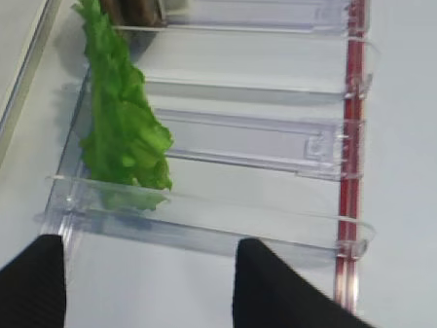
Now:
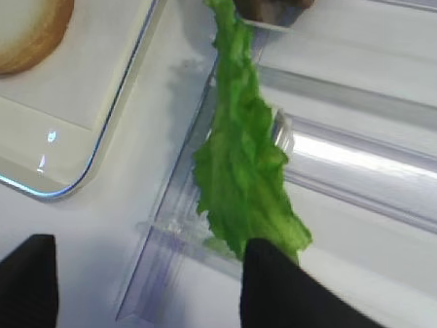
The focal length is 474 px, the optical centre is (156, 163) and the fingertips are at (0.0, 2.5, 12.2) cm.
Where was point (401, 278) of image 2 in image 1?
[255, 206]
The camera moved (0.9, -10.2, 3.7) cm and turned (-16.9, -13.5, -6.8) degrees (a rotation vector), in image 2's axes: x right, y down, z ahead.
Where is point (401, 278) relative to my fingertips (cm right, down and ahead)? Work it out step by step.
Same point in image 1: (255, 206)
Lens distortion: small
Corrected for the turn = (255, 206) rotated by (16.9, 13.5, 6.8) degrees = (385, 82)
Disparity in y = 82 - 278 = -196 px
Pixels from centre = 82 - 163 = -81 px
Depth = (focal length * move down - pixels from centre * move ahead) / disparity = (474 * (-10.2) - (-81) * 3.7) / (-196) = (-4834.8 - (-299.7)) / (-196) = -4535.1 / (-196) = 23.1 cm
Right of the camera = (x - centre x) * depth / focal length = (401 - 156) * 23.1 / 474 = 11.9 cm
Down from the camera = (y - centre y) * depth / focal length = (278 - 163) * 23.1 / 474 = 5.6 cm
From the fingertips = (right, down, depth) - fingertips = (11.9, 5.6, 23.1) - (0.0, 2.5, 12.2) = (11.9, 3.1, 10.9) cm
Between the fingers? no
